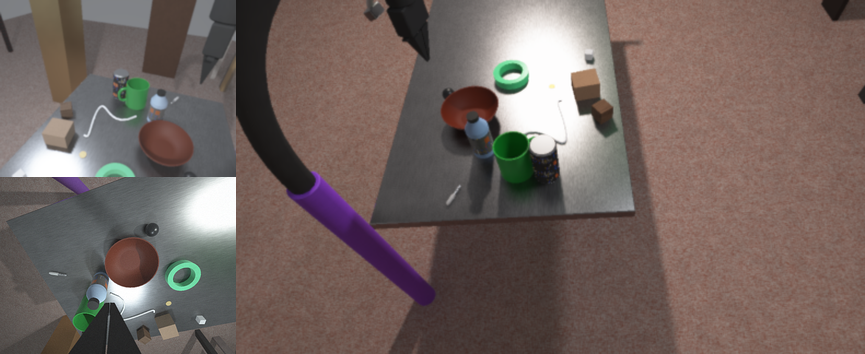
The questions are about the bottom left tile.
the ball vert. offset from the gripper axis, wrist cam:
up by 3 inches
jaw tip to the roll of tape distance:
15 inches
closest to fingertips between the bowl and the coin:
the bowl
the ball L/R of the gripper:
right
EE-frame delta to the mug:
left by 5 inches; down by 10 inches; forward by 8 inches
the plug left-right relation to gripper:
left
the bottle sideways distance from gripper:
left by 2 inches
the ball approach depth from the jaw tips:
8 inches
